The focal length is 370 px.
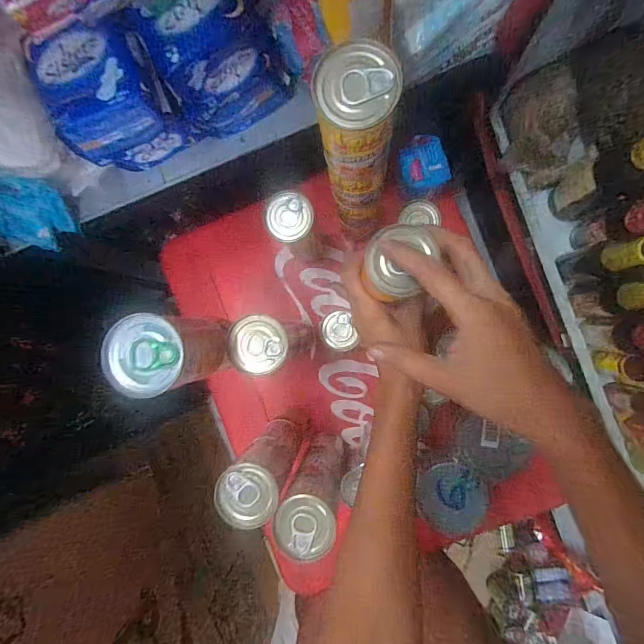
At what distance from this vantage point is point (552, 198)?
0.556 meters

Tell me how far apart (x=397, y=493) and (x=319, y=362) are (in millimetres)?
280

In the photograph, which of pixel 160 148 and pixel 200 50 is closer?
pixel 200 50

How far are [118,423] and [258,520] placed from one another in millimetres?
441

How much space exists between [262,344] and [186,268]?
30.6 centimetres

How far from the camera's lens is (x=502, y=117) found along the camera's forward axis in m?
0.537

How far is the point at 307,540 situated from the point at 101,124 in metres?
0.428

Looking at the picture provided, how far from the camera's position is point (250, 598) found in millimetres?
818

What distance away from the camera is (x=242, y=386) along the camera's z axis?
56.2cm

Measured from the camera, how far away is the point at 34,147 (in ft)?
1.220

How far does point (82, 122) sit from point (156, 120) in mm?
66

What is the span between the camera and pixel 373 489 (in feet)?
0.990

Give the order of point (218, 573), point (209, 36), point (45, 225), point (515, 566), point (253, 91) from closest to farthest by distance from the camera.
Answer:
point (209, 36), point (253, 91), point (45, 225), point (218, 573), point (515, 566)

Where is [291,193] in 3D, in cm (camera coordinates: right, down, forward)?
(-3.1, -13.3, 38.9)

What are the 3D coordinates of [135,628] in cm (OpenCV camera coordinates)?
(-25.5, 42.0, 51.3)

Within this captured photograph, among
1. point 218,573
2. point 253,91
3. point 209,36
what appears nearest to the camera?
point 209,36

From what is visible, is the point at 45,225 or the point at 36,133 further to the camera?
the point at 45,225

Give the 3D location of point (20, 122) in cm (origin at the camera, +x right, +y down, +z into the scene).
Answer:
(-29.0, -19.2, 36.0)

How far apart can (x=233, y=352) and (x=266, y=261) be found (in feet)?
0.996

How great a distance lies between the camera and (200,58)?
1.191 feet

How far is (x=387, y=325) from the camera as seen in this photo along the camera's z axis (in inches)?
13.22

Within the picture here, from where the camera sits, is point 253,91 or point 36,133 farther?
point 253,91

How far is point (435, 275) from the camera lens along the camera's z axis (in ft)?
0.804
